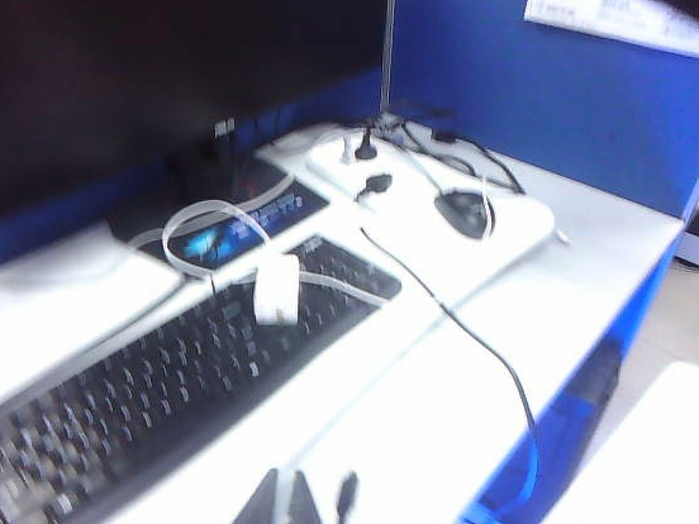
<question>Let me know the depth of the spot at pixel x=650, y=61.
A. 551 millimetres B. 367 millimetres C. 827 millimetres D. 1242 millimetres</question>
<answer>C</answer>
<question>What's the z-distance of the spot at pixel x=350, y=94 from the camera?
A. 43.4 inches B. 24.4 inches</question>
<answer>A</answer>
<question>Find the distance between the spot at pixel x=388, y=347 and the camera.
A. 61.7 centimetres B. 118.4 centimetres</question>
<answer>A</answer>
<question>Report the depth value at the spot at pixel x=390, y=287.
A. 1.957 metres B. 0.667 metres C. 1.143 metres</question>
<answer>B</answer>
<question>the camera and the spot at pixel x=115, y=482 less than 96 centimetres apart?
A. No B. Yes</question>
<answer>B</answer>
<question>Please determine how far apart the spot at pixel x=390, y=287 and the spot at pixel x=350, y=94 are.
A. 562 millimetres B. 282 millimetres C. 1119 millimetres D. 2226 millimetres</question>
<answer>A</answer>
